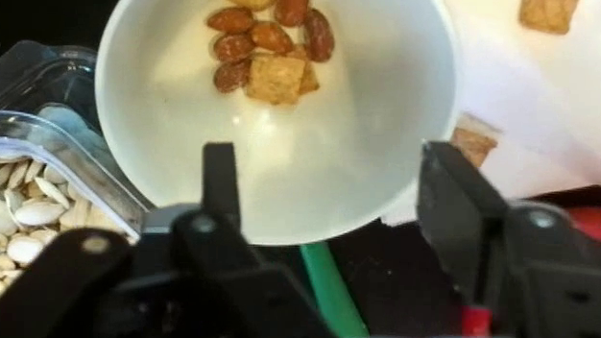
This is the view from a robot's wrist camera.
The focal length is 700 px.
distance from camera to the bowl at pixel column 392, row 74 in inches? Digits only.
9.8
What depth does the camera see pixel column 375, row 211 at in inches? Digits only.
9.5
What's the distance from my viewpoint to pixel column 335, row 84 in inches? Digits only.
10.7
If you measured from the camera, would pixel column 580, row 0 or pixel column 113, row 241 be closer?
pixel column 113, row 241
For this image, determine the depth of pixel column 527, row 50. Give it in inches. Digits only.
11.3
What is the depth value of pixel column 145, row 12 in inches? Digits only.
8.4
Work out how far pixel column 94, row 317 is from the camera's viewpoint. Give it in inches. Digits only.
4.2
